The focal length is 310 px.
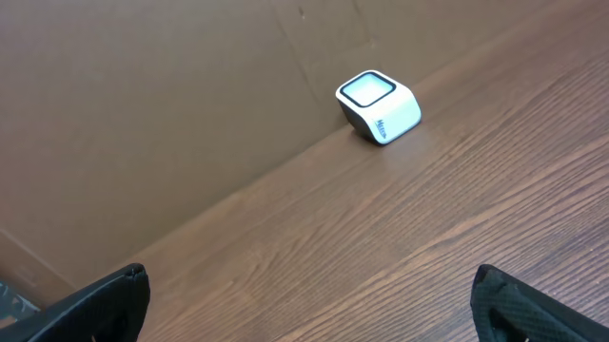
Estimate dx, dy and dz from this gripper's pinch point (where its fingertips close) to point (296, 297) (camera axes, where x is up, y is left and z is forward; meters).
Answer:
(-0.100, 0.009, 0.233)

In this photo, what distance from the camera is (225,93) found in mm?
585

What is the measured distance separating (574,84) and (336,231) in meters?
0.360

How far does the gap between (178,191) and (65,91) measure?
0.260 m

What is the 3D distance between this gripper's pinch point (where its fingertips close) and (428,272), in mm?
222

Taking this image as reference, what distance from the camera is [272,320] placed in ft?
1.046

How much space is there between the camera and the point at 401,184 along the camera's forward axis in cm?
39.9

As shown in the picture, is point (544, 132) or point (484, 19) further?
point (484, 19)

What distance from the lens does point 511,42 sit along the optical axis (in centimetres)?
58.9

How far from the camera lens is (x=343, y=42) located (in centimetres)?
59.5

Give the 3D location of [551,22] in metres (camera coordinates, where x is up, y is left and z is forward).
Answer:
(0.281, -0.460, 0.573)

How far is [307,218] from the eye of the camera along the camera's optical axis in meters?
0.438

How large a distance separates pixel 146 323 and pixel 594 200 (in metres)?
0.524

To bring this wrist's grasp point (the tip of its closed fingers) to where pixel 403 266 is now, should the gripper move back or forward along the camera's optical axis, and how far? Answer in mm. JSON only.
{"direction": "forward", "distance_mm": 200}

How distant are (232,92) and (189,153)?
14.9cm

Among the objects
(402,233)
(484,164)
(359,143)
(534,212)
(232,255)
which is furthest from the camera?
(359,143)

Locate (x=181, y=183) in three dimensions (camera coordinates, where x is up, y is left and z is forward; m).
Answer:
(-0.024, 0.256, 0.634)

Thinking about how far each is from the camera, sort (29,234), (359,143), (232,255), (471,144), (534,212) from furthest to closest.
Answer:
1. (29,234)
2. (359,143)
3. (232,255)
4. (471,144)
5. (534,212)

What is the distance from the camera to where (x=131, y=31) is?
1.693 ft

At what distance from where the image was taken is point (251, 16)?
0.545m

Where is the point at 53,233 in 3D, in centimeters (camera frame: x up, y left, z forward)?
(-12.5, 51.2, 62.2)

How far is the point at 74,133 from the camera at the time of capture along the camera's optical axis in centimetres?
55.9

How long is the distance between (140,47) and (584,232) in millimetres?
636

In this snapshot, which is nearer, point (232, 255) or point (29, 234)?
point (232, 255)

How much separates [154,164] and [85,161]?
4.85 inches

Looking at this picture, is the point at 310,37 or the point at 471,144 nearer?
the point at 471,144

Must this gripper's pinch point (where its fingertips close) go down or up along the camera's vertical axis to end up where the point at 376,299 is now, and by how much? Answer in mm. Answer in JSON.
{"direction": "down", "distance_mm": 83}
